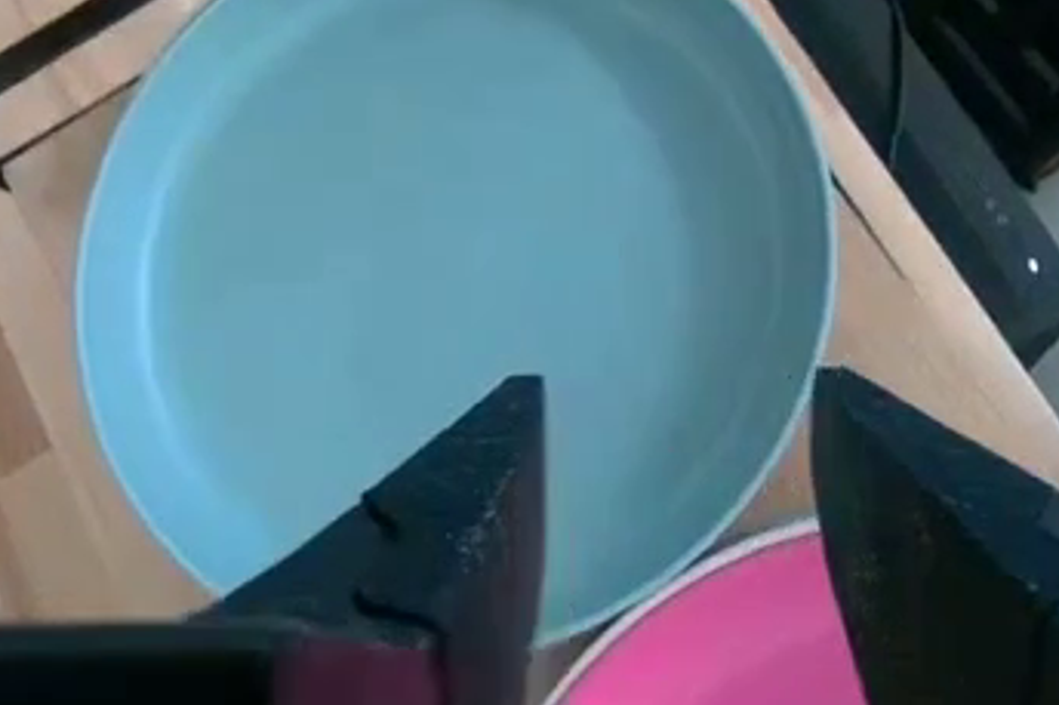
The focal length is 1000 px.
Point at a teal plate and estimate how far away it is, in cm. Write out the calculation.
Pixel: (463, 180)
Endpoints: (95, 198), (830, 316)
Size in the image = √((830 - 95)² + (316 - 198)²) = 744 px
True size ≈ 18.6 cm
Distance = focal length × true size / size in the image = 1000 × 18.6 / 744 = 25.0 cm
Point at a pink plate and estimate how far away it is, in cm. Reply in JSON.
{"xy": [709, 703], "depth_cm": 22.6}
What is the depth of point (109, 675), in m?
0.035
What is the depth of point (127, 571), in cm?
41.0
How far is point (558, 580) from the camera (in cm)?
22.0
